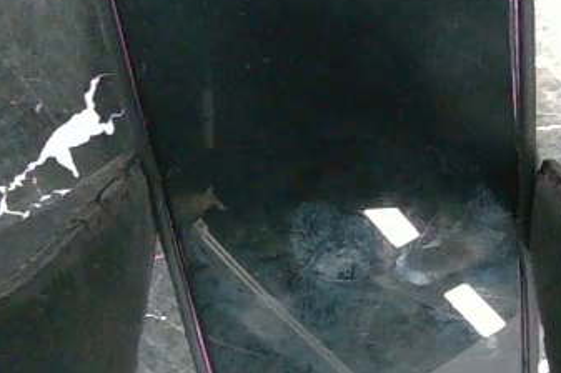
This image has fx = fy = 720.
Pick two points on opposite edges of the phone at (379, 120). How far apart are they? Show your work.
Real size ≈ 7.5 cm
Edges: (140, 151), (533, 101)
Size in the image = √((533 - 140)² + (151 - 101)²) = 396 px
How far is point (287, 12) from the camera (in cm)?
12.7
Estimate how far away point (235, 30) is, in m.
0.128
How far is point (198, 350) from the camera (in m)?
0.157
